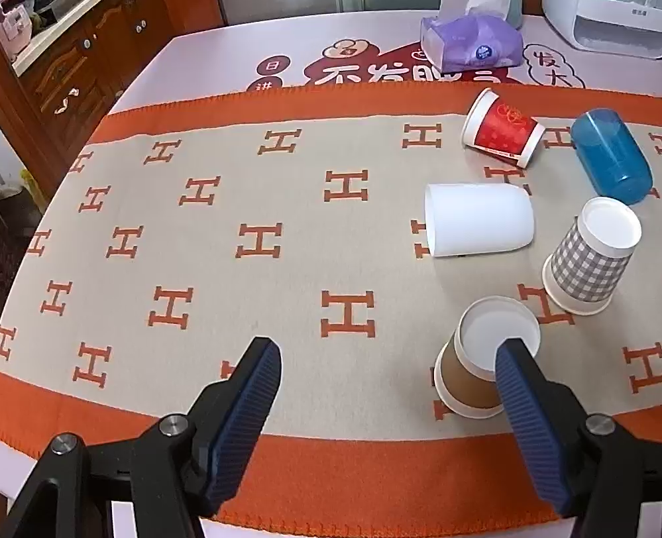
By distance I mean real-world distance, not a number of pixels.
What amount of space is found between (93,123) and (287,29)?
3.864 ft

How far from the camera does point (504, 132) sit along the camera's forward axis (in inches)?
15.05

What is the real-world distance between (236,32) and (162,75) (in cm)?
18.0

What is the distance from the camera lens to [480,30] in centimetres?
49.3

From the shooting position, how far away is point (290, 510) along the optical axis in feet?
0.89

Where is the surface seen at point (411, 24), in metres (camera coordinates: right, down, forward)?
(0.135, -0.445, 0.640)

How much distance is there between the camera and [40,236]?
0.48 meters

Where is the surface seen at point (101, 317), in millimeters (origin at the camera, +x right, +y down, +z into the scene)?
(-249, 55, 390)

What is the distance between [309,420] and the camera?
0.31m

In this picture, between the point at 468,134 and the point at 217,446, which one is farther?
the point at 468,134

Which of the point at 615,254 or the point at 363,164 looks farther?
the point at 363,164

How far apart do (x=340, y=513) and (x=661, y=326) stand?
329 mm

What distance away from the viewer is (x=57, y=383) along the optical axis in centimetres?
35.4

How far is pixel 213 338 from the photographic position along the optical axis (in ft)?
1.18

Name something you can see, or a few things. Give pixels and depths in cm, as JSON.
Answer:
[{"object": "purple tissue pack", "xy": [470, 40], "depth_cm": 49.6}, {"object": "white cup", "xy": [480, 220], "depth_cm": 32.8}, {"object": "brown paper cup", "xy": [484, 368], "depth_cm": 22.9}, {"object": "red cup", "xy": [501, 130], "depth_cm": 38.3}, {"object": "blue cup", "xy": [611, 156], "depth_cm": 34.8}, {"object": "grey checked cup", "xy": [593, 259], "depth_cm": 26.7}]

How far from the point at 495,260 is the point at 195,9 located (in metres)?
0.80

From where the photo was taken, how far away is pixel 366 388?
0.32 m
